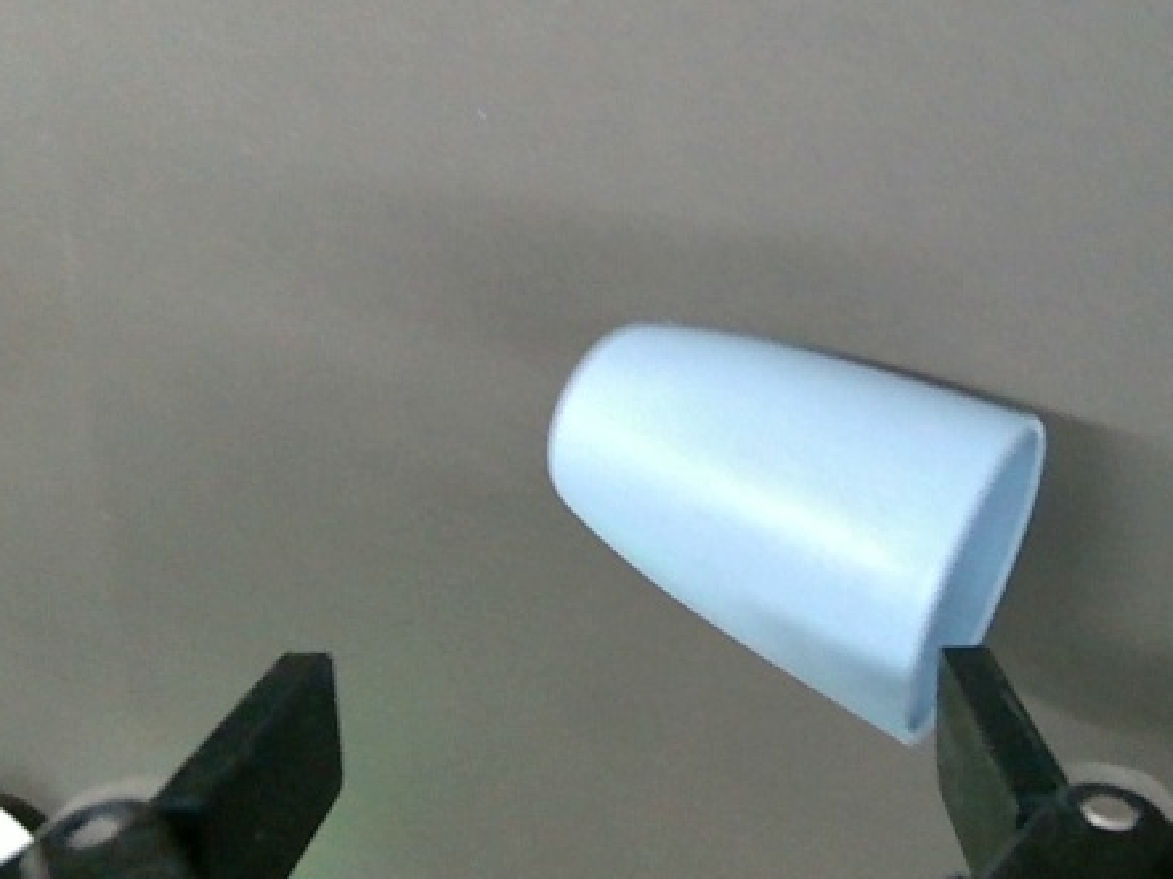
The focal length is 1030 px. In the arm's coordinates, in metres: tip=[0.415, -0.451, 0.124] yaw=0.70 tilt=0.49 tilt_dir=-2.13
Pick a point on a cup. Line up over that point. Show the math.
Cup: at (781, 513)
Going straight down, the gripper lands at: (776, 573)
Offset right in the image ≈ -0.001 m
Offset up in the image ≈ 0.011 m
Image right, in the arm's axes = (cos(yaw), sin(yaw)) = (cos(0.70), sin(0.70)) = (0.765, 0.644)
Image up, in the arm's axes = (-sin(yaw), cos(yaw)) = (-0.644, 0.765)
Move = offset right * image right + offset up * image up = -0.001 * (0.765, 0.644) + 0.011 * (-0.644, 0.765) = (-0.008, 0.008) m
New position = tip + move = (0.415, -0.451) + (-0.008, 0.008) = (0.407, -0.443) m
Distance to move = sqrt((-0.008)^2 + 0.008^2) = 0.011 m
Lined up already (within 0.02 m)? 0.011 < 0.02, so yes
